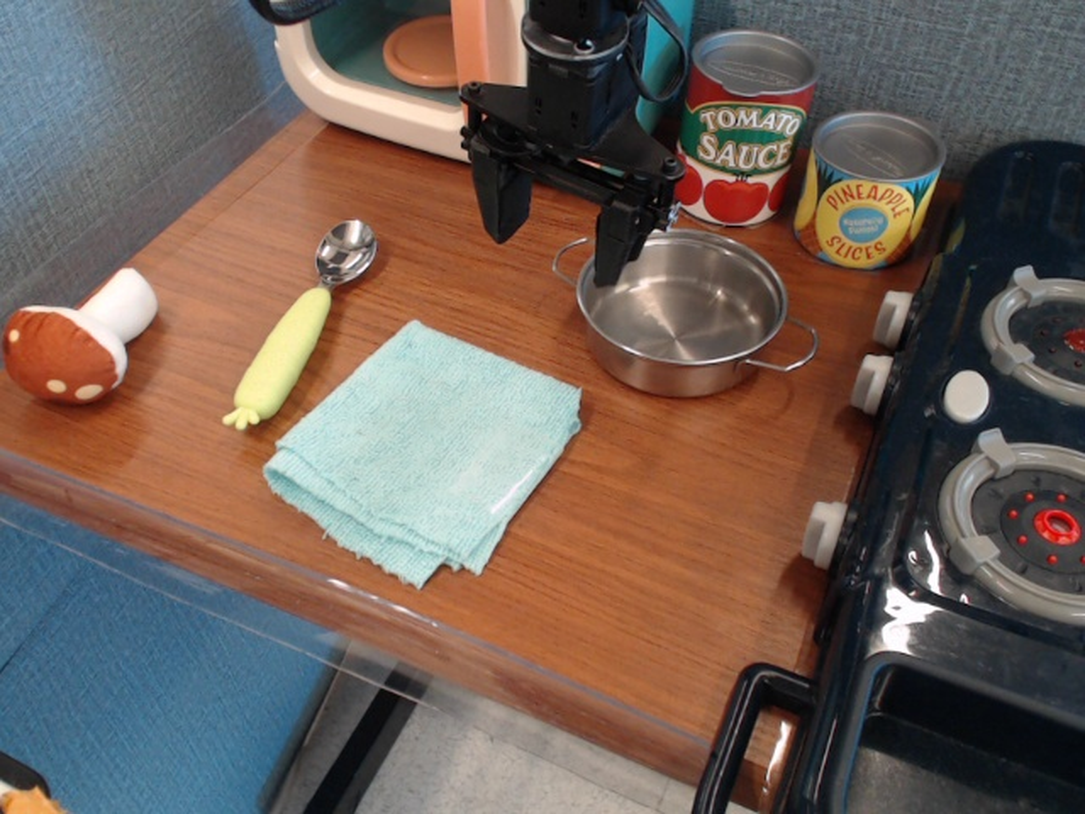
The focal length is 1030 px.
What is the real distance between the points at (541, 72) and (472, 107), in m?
0.05
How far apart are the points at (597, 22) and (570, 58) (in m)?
0.01
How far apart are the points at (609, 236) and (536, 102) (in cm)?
6.1
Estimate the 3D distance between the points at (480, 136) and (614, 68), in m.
0.07
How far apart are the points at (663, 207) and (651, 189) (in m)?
0.009
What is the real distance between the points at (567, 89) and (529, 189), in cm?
8.5
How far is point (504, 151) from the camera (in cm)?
43.3
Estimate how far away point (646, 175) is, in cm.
40.0
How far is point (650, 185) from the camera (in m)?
0.41
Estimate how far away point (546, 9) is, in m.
0.37
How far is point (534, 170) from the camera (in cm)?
43.5
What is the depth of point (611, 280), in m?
0.44
